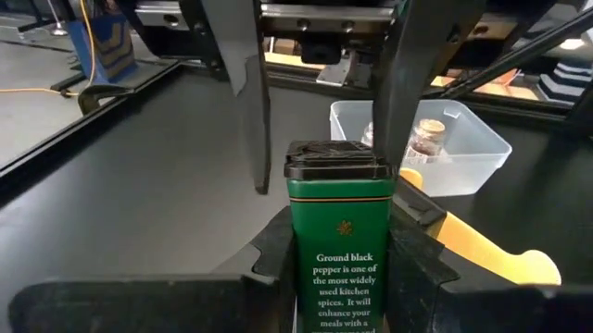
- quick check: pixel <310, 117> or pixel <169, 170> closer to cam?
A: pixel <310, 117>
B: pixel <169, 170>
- B
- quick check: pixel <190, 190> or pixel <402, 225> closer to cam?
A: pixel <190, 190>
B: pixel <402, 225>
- B
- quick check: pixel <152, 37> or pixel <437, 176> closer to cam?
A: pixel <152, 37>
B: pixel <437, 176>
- A
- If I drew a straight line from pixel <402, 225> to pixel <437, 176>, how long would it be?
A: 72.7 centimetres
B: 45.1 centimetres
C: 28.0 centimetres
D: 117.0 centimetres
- C
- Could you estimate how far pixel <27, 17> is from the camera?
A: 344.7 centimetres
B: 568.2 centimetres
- A
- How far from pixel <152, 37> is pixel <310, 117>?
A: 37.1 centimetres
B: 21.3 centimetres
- A
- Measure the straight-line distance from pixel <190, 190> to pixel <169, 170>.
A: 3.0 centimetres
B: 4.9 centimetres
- B
